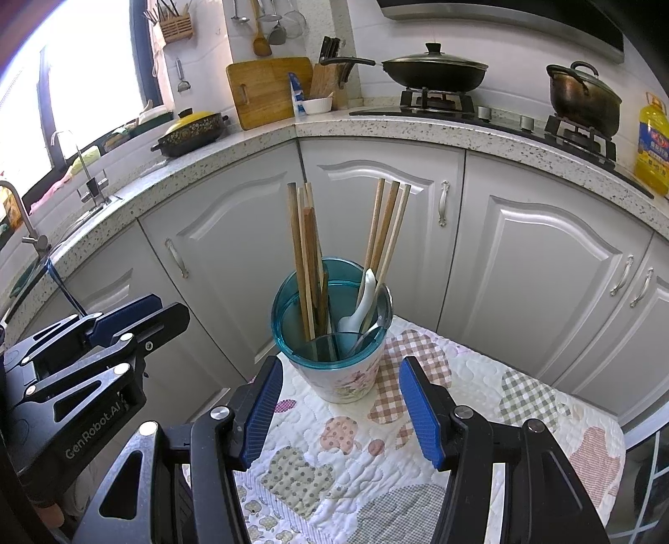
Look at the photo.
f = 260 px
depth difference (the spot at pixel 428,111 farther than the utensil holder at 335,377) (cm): 27.8
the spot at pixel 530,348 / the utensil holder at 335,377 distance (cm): 63.1
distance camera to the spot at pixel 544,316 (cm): 47.8
